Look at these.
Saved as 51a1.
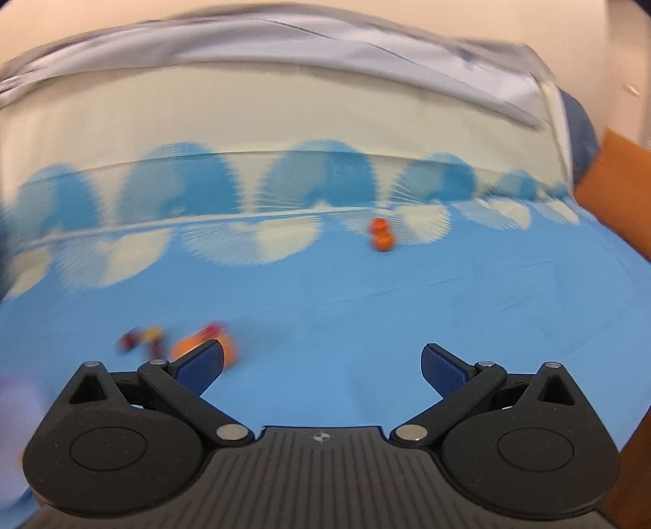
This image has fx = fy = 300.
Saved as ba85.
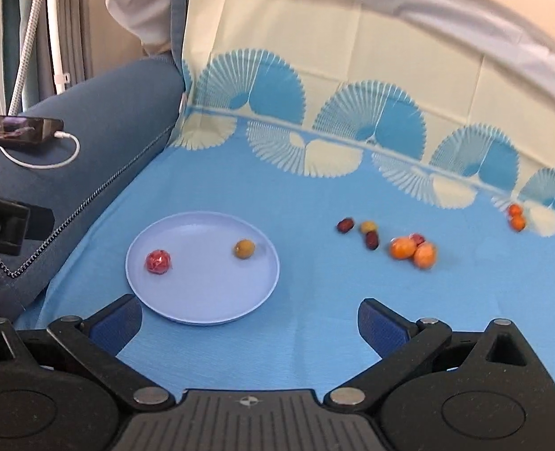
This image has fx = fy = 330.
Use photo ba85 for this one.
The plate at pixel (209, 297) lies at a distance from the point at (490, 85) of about 78.3 cm.
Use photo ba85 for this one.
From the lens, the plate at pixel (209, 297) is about 39.9 cm away.
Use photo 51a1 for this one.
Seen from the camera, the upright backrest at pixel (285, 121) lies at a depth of 54.9 cm.
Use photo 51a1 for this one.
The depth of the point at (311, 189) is 62.5 cm.
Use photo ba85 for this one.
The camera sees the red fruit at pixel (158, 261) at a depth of 40.5 cm.
